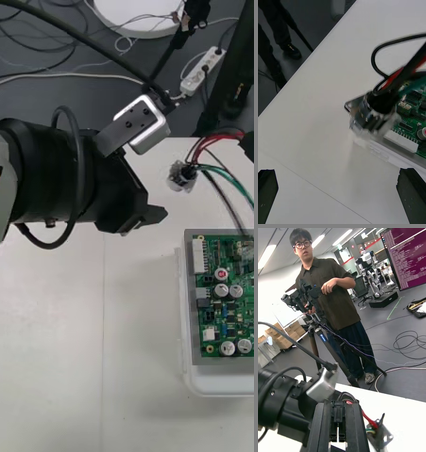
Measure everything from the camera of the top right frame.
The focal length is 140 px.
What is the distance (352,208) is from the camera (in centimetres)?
30.1

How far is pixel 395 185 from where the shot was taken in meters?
0.32

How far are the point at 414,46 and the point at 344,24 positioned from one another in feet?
0.87

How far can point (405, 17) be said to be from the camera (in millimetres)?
534

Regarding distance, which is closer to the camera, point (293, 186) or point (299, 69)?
point (293, 186)

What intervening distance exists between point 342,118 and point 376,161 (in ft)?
0.46

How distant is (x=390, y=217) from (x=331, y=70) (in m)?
0.41

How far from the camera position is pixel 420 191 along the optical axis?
3.37 inches

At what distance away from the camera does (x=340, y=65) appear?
1.457 ft

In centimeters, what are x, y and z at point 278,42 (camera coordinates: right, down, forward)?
(-52.0, -57.9, 113.4)

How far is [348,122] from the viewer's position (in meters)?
0.38

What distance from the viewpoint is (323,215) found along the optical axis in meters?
0.29

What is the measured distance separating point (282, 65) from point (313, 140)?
3.541ft

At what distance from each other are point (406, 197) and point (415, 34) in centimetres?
57.8

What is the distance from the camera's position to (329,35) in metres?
0.49

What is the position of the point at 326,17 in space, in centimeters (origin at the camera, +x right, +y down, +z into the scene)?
(-15.6, -99.4, 143.7)

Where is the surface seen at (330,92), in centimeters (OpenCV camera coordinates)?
(-2.9, -5.7, 40.8)

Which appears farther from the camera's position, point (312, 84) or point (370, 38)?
point (370, 38)

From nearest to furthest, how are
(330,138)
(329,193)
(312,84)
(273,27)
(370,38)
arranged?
(329,193) → (330,138) → (312,84) → (370,38) → (273,27)

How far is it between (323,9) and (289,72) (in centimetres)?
86.4

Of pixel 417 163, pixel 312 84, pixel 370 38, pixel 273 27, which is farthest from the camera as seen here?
pixel 273 27

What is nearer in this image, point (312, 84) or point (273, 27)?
point (312, 84)

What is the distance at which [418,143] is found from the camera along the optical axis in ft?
0.69
